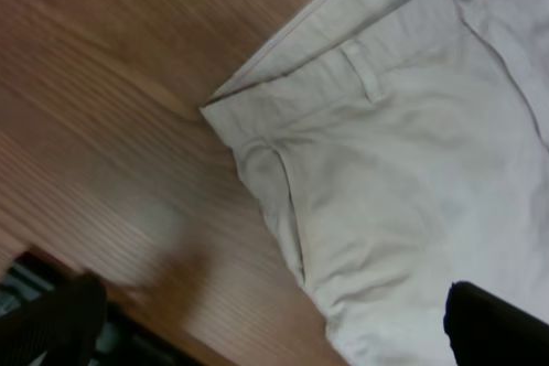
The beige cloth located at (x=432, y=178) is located 0.275 metres from the end effector's fingertips.
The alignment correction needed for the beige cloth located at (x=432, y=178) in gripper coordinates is 0.142 metres right and 0.080 metres down.
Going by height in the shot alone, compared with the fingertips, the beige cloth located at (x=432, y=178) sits higher.
